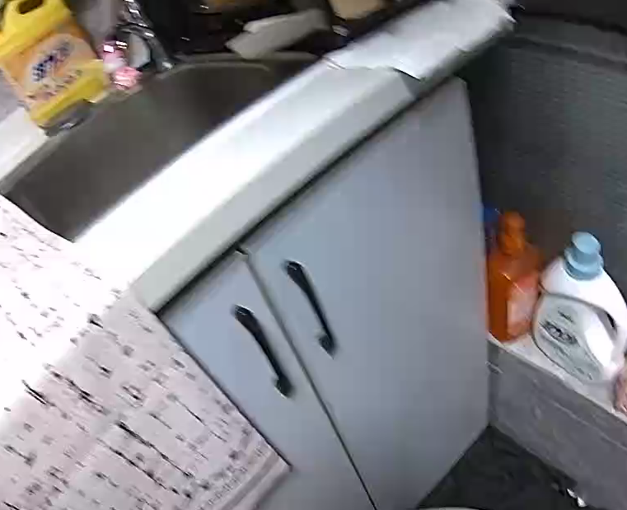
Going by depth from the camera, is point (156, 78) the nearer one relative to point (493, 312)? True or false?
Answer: True.
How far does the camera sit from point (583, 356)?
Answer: 0.704 m.
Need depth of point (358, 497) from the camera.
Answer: 0.713 m.
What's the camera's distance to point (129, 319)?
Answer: 0.331 m.
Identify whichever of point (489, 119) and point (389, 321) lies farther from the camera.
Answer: Point (489, 119).
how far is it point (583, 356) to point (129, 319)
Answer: 0.672 m.
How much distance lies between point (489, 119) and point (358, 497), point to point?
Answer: 0.607 m.
